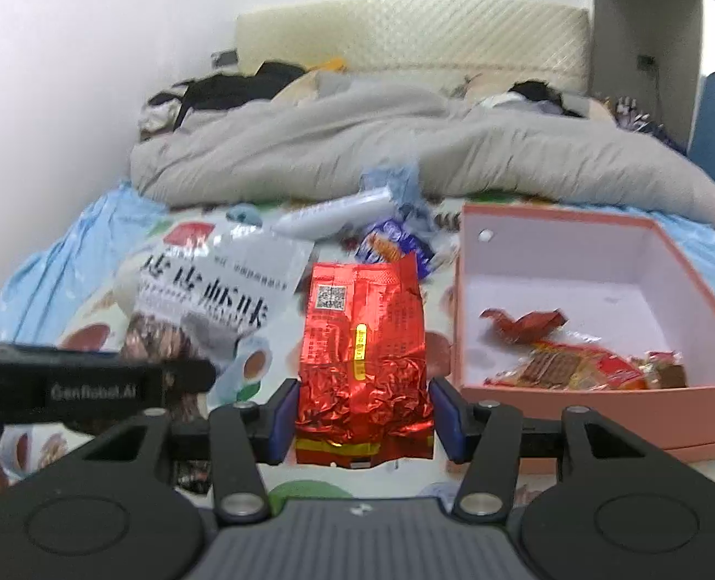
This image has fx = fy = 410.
[request] Depth estimate for the point at x=284, y=554, please. Give it in cm. Number only.
[reply] 4.6
[request] Please tell me the depth of the point at x=535, y=483 as seen from the camera. Give it in cm. Number only.
[reply] 28.9
[request] Give me the range from the camera to the point at x=659, y=245. Give it in cm. Number only.
[reply] 45.6
[request] What's the z-distance of the point at x=88, y=38 from the camera (cm)? Number only.
[reply] 122.7
[request] how far behind the point at x=289, y=310, depth-wise, is the point at x=679, y=102 (cm)? Number only.
[reply] 75.4
[request] Judging from the image, how far is the point at x=284, y=554 from the point at x=583, y=90 (cm)? Number only.
[reply] 221.8
[request] What's the distance between the point at x=679, y=102 and the point at x=289, y=310 (cm)? Number only.
[reply] 200.7
